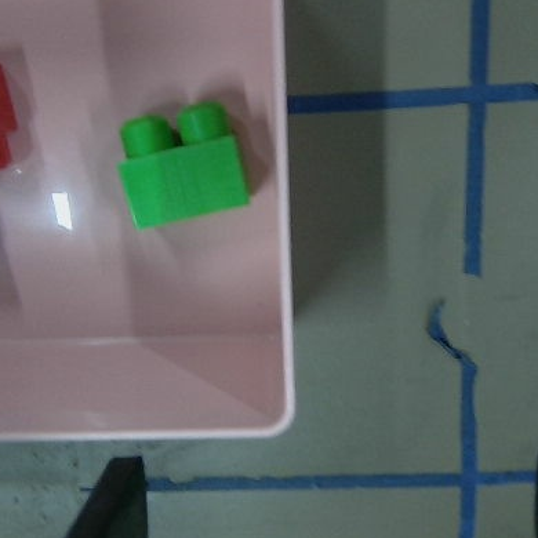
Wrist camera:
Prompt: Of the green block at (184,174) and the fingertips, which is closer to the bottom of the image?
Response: the fingertips

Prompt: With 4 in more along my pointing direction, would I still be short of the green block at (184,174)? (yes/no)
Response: yes

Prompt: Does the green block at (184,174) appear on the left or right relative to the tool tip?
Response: left

